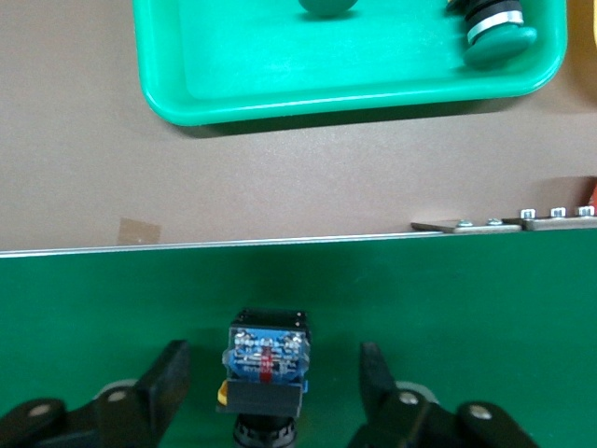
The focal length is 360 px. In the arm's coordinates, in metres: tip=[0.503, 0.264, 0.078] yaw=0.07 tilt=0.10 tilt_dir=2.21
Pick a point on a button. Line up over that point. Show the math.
Button: pixel (266, 359)
Where the gripper would land: (277, 357)
Error right in the image ~ -0.001 m
Error up in the image ~ 0.008 m
Image right, in the arm's axes = (cos(yaw), sin(yaw)) = (cos(0.07), sin(0.07)) = (0.998, 0.070)
Image up, in the arm's axes = (-sin(yaw), cos(yaw)) = (-0.070, 0.998)
Move = error right * image right + error up * image up = -0.001 * (0.998, 0.070) + 0.008 * (-0.070, 0.998) = (-0.002, 0.008) m
Goal = tip + move = (0.503, 0.264) + (-0.002, 0.008) = (0.501, 0.272) m
Distance to move = sqrt((-0.002)**2 + 0.008**2) = 0.008 m
Lined up already (within 0.02 m)? 0.008 < 0.02, so yes
